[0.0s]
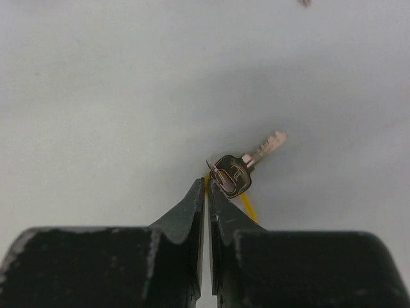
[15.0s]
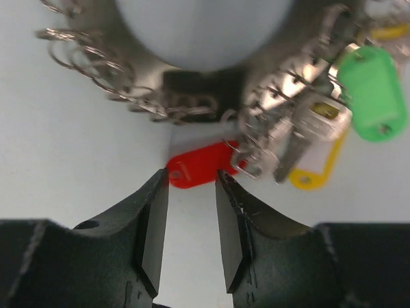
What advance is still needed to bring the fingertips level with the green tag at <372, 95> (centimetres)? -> 1.7
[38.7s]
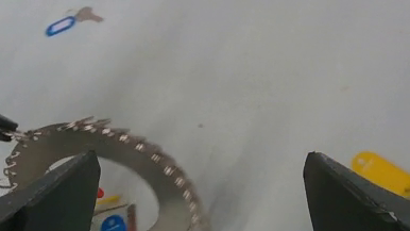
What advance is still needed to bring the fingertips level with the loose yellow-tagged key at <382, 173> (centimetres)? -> 7.5
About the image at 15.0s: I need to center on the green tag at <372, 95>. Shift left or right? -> right
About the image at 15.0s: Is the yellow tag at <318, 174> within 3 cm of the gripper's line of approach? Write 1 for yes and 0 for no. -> 0
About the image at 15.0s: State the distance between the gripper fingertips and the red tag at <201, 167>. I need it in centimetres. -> 0.8
